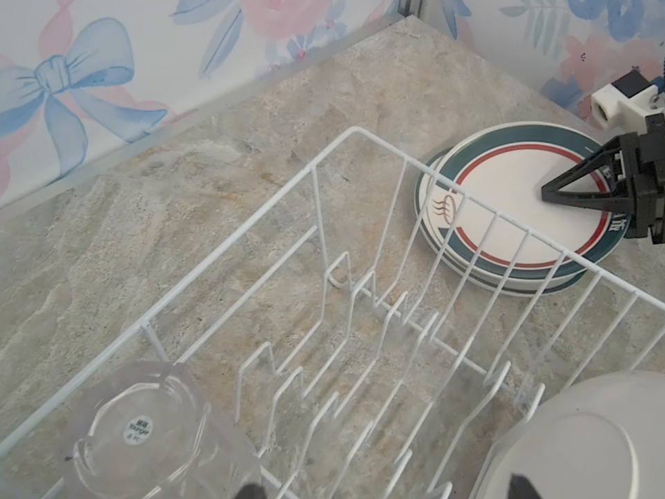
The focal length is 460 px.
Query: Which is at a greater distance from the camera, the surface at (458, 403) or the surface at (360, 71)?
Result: the surface at (360, 71)
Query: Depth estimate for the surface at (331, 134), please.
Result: approximately 51.7 centimeters
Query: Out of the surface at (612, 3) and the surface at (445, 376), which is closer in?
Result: the surface at (445, 376)
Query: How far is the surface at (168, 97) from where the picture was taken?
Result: approximately 51.8 centimeters
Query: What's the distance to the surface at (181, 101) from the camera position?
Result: approximately 53.4 centimeters
